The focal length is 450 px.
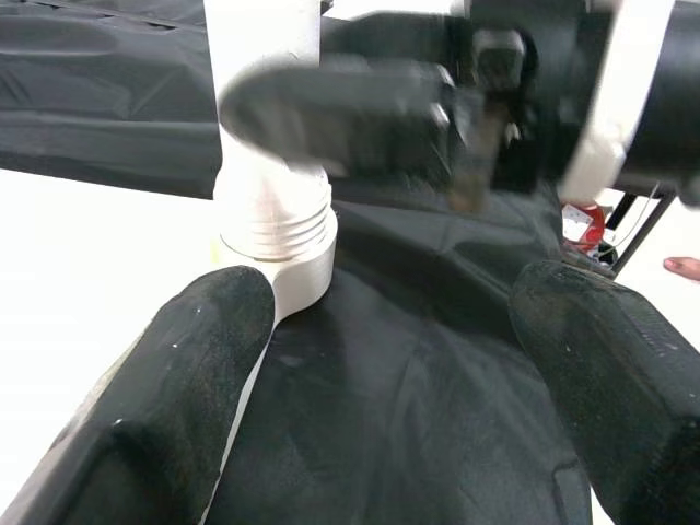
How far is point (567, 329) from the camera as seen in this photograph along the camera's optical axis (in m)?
0.077

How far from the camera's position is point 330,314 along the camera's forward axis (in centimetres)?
22.6

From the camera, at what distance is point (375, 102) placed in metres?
0.086

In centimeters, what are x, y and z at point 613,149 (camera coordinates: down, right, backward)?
(-2.6, 5.7, -9.7)

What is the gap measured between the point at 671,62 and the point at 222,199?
0.148 meters

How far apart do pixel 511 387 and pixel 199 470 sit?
166 millimetres

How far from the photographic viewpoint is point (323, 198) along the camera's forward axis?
185 millimetres

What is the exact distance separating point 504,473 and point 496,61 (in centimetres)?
14.9

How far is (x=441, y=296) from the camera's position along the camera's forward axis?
0.236 meters

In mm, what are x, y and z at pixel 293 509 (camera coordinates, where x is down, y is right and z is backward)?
(85, -21, -156)

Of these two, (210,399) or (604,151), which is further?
(604,151)

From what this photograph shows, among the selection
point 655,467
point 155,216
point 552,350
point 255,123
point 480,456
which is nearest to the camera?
point 655,467

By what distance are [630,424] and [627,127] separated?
64mm

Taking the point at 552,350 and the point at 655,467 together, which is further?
the point at 552,350

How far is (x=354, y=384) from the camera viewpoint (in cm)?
19.7

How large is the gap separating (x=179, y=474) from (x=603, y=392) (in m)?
0.062

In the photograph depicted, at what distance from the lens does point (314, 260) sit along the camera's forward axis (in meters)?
0.196

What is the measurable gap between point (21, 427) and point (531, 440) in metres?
0.195

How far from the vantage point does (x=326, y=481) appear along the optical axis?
0.541 feet

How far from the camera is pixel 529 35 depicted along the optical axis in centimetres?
9.4

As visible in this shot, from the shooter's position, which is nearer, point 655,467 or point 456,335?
point 655,467

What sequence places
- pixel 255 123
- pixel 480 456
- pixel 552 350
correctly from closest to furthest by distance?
pixel 552 350 < pixel 255 123 < pixel 480 456

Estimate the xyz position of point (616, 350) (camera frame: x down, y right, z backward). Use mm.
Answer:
(12, 38, -65)
